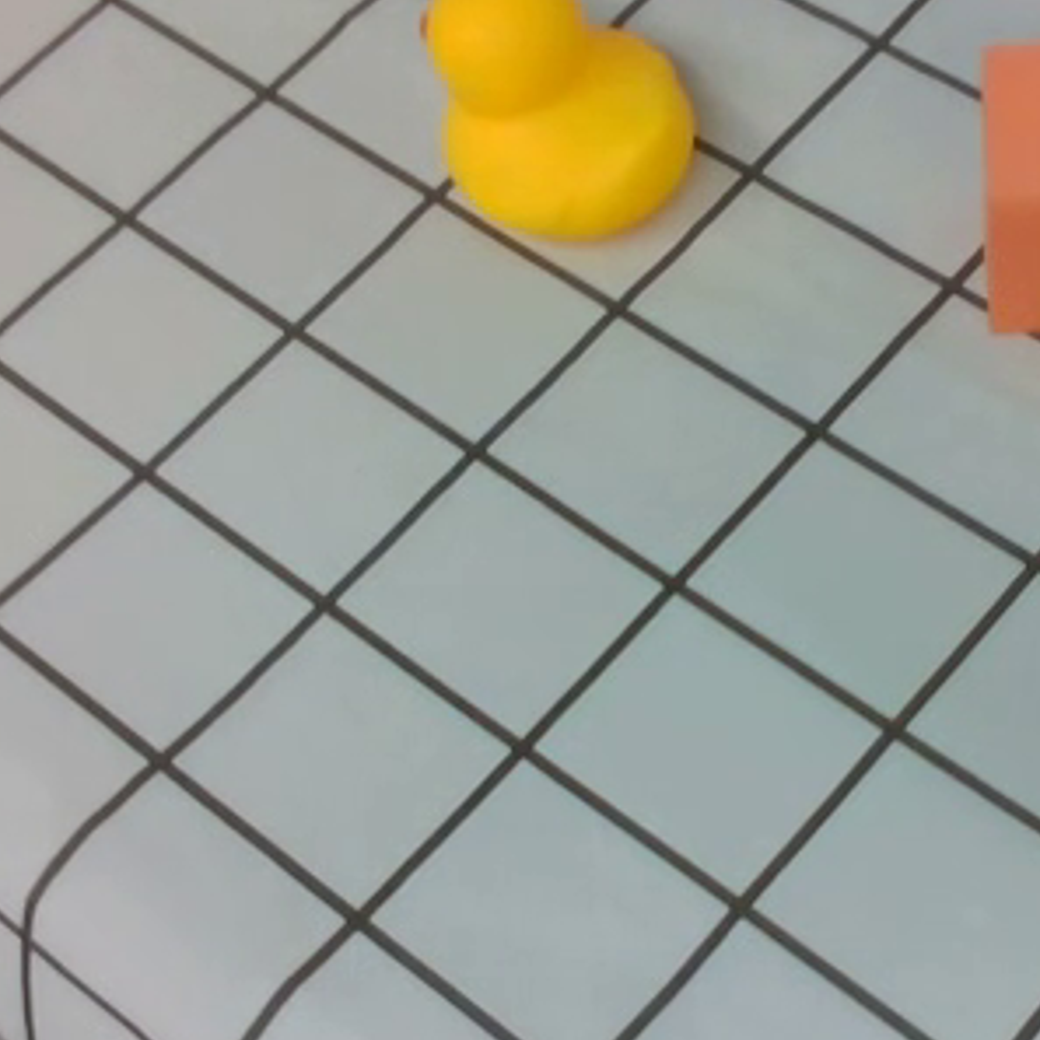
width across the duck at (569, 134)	0.054 meters
